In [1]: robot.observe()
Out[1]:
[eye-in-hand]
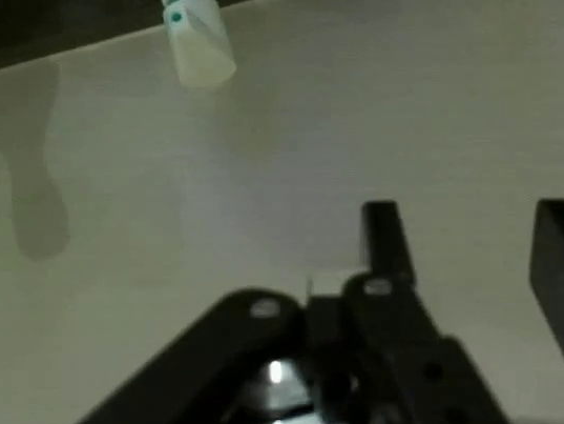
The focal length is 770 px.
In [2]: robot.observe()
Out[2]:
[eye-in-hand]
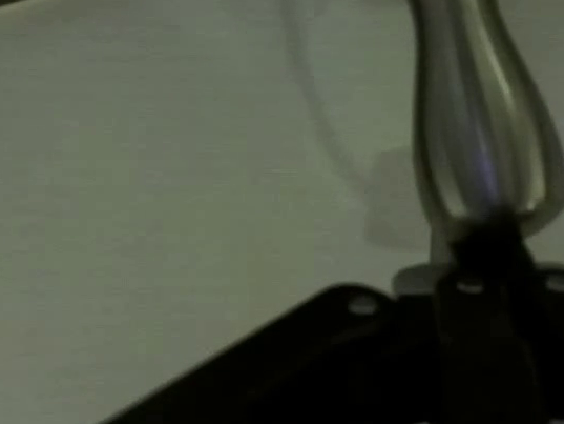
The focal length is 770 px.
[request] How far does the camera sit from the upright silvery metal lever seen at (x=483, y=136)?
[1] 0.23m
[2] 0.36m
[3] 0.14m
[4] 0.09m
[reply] 3
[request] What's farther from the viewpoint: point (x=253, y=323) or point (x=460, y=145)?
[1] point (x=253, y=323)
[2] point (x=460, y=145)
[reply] 1
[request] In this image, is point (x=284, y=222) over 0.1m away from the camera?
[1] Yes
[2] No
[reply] 1
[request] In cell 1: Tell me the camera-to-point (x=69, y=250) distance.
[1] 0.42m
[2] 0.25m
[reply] 1
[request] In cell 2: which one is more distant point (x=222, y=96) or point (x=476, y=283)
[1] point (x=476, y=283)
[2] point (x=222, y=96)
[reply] 2
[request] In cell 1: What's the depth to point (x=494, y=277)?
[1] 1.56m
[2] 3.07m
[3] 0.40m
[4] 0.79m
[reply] 3
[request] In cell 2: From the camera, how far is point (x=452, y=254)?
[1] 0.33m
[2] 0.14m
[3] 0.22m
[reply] 2
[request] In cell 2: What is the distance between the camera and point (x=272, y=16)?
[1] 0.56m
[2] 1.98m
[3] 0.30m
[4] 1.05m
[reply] 3
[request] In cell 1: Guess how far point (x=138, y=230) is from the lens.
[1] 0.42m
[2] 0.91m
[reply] 1
